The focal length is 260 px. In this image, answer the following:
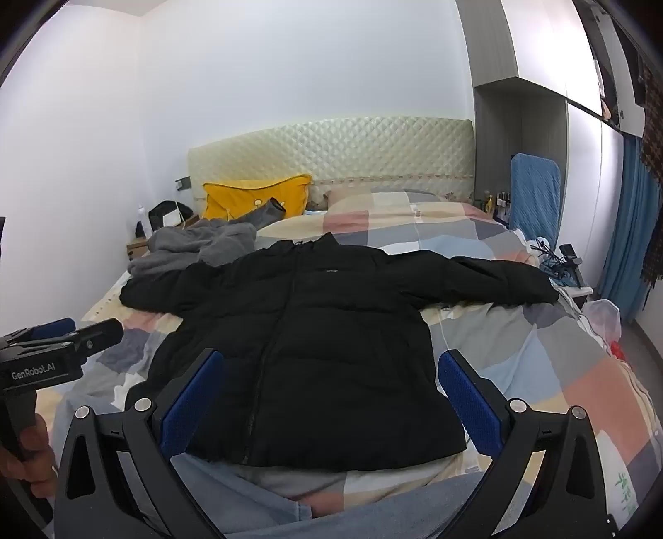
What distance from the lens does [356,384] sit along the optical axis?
13.08 inches

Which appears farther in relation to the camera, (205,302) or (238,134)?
(238,134)

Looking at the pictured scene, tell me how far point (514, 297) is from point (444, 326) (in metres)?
0.20

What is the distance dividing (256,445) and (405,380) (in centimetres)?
23.0

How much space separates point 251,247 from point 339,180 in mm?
697

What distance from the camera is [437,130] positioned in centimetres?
113.4

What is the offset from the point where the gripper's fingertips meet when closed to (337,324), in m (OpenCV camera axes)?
(0.014, 0.050, 0.331)

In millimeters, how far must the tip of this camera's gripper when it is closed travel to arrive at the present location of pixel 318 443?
204

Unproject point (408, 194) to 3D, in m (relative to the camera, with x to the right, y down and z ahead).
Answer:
(0.386, -0.402, 1.157)

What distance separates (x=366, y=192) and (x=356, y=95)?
59.5 centimetres

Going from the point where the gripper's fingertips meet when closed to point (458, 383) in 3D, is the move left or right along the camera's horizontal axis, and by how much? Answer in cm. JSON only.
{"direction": "right", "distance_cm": 5.3}

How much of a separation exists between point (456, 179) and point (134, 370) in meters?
1.63

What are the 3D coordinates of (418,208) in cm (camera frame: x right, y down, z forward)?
(38.5, -29.6, 103.3)

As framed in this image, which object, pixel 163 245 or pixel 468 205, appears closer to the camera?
pixel 163 245

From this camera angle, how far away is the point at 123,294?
27.30 inches

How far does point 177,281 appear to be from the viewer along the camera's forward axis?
648 millimetres

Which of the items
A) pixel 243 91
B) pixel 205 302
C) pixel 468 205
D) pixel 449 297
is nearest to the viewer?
pixel 449 297

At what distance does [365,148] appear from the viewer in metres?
1.23

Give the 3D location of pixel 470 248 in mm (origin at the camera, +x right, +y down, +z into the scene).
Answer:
(469, -94, 756)

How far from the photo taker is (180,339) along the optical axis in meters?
0.46

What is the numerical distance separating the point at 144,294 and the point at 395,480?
0.81 m

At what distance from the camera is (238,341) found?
42.2 cm

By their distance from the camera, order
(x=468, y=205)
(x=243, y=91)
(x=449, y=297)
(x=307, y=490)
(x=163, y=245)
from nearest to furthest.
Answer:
1. (x=307, y=490)
2. (x=449, y=297)
3. (x=163, y=245)
4. (x=468, y=205)
5. (x=243, y=91)

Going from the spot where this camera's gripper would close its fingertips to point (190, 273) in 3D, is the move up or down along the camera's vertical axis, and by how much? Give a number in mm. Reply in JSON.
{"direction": "up", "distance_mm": 44}

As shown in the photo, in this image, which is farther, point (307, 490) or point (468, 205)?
point (468, 205)

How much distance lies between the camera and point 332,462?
0.24m

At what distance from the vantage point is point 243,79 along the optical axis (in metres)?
1.13
